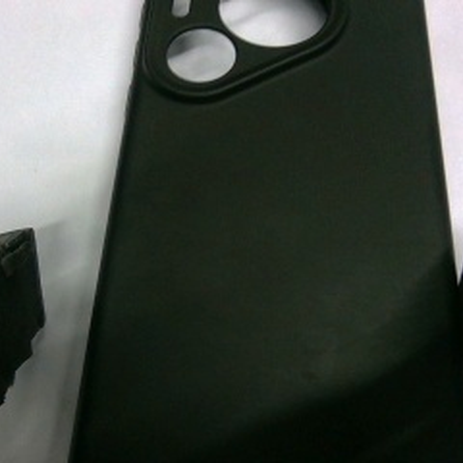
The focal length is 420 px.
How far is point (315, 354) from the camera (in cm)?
7.9
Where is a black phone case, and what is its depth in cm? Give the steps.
Position in the image: (274, 354)
Edge pixels: (108, 231), (450, 231)
Size in the image = 450 − 108 = 342 px
Actual size ≈ 7.0 cm
Distance from the camera = focal length × actual size / size in the image = 420 × 7.0 / 342 = 8.6 cm
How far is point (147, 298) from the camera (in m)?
0.084
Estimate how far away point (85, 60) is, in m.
0.122
